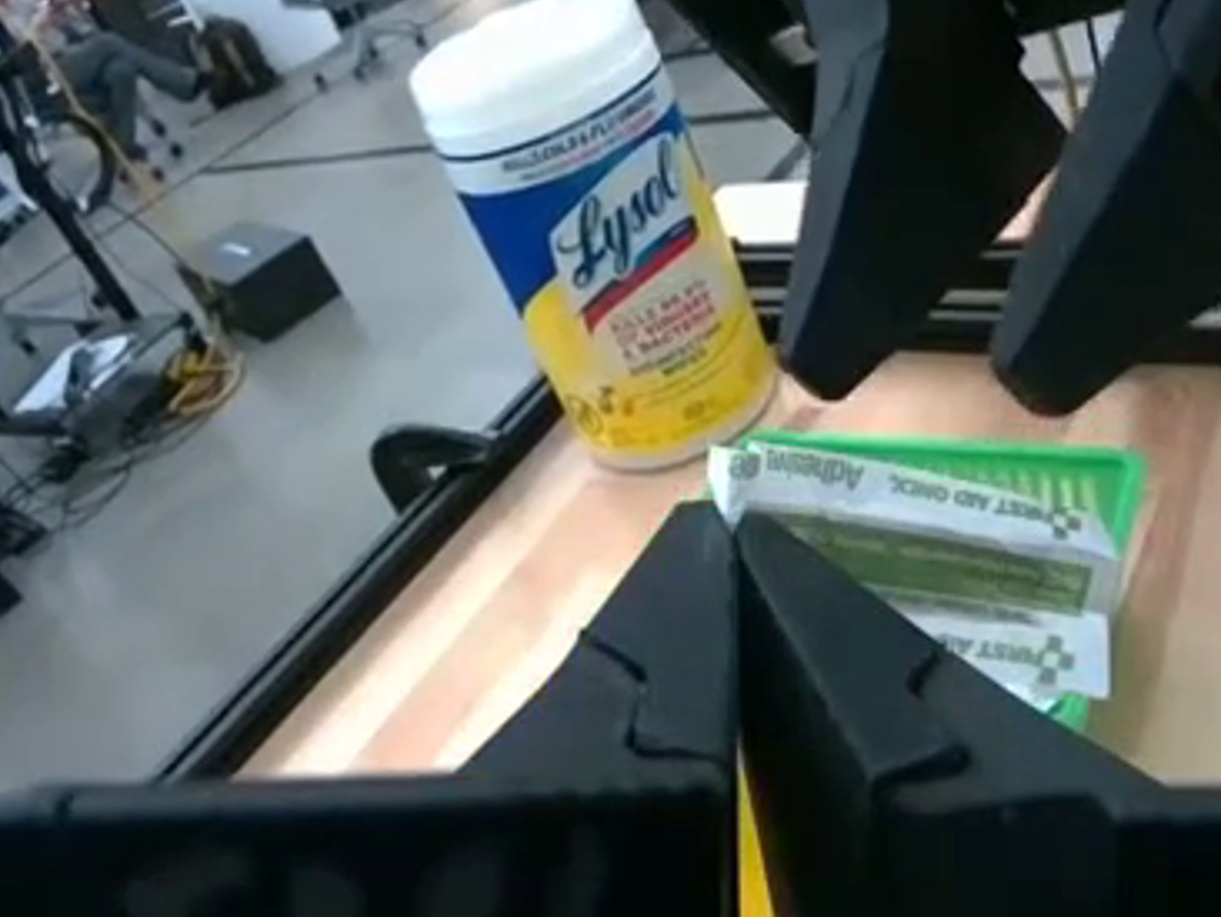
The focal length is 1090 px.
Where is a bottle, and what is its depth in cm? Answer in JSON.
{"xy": [542, 91], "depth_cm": 43.4}
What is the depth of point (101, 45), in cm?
465.9
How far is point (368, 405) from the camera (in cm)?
261.0
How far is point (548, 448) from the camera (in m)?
0.58
